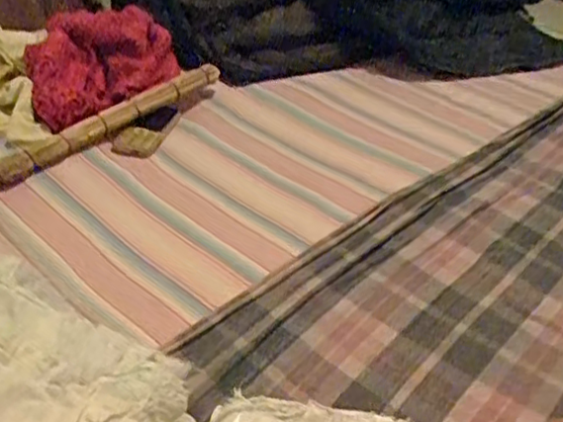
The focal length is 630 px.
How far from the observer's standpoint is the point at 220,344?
2.102 ft

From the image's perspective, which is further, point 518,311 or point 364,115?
point 364,115

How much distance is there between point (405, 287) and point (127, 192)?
14.68 inches

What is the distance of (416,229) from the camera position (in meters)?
0.79

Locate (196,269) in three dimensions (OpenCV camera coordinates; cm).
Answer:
(-9.6, 6.6, 71.9)

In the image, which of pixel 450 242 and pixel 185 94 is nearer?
pixel 450 242

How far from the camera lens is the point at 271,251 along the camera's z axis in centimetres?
74.0

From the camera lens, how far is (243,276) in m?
0.71

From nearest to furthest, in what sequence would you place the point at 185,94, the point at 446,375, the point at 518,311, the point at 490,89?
the point at 446,375
the point at 518,311
the point at 185,94
the point at 490,89

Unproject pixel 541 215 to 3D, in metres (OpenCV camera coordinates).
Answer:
(0.353, 0.007, 0.851)

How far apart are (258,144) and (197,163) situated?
95 millimetres

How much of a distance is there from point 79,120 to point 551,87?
838 millimetres

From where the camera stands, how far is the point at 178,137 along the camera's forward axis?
942mm

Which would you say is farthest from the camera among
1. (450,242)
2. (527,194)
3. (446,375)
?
(527,194)

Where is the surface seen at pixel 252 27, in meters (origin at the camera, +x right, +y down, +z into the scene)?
(-0.056, -0.362, 1.244)

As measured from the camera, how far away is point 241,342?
2.112ft

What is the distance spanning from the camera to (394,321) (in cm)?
67.5

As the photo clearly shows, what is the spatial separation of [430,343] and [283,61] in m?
0.84

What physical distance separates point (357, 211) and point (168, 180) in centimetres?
25.4

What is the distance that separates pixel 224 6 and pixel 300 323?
2.466 ft

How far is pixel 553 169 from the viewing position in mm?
968

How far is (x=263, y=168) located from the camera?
34.50 inches
